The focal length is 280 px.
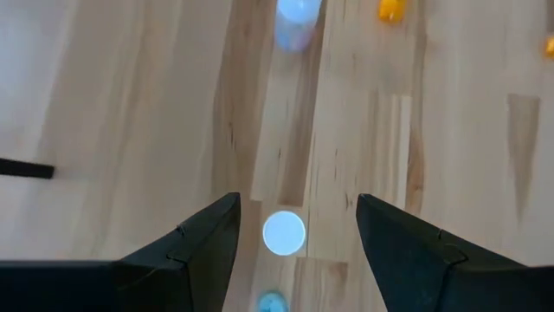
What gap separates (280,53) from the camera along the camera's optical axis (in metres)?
0.258

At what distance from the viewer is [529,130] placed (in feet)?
0.871

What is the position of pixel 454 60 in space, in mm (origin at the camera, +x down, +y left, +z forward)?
(-95, -170, 270)

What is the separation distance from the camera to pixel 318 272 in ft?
0.770

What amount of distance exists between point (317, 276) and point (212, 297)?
0.180 m

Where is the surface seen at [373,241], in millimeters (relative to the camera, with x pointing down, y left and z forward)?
(28, -31, 93)

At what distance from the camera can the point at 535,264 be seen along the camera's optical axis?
0.249 m

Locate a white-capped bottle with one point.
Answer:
(285, 233)

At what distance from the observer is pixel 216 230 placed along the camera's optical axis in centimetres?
7.4

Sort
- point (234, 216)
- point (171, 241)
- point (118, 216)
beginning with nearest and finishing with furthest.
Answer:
point (171, 241) < point (234, 216) < point (118, 216)

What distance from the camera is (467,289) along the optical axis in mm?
55

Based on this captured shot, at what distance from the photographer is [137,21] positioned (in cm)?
25.1

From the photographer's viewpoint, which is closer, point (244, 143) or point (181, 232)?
point (181, 232)

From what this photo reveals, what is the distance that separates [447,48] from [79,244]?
1.222 ft

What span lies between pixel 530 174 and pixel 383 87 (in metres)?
0.160

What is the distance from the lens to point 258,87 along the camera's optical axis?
0.826 feet

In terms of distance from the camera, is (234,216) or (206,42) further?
(206,42)

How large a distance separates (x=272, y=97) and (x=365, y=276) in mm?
175
